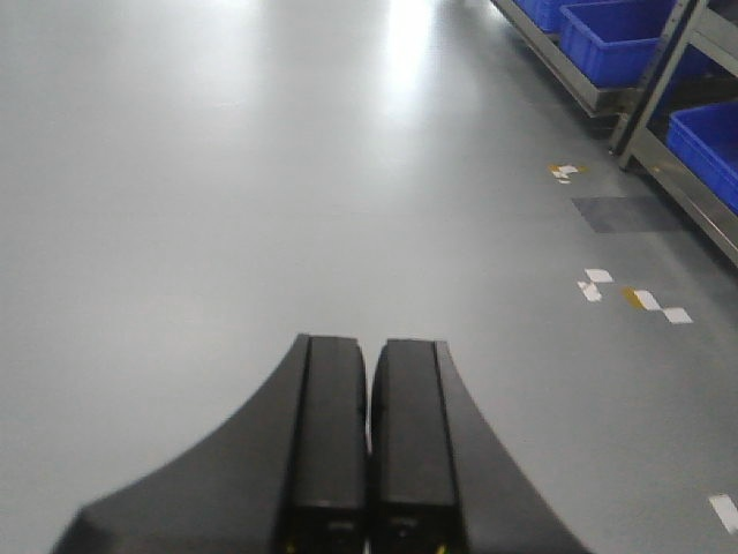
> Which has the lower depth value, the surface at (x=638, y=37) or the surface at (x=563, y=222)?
the surface at (x=563, y=222)
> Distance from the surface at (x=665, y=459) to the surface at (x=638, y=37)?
about 1.68 metres
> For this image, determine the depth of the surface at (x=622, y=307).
about 1.56 metres
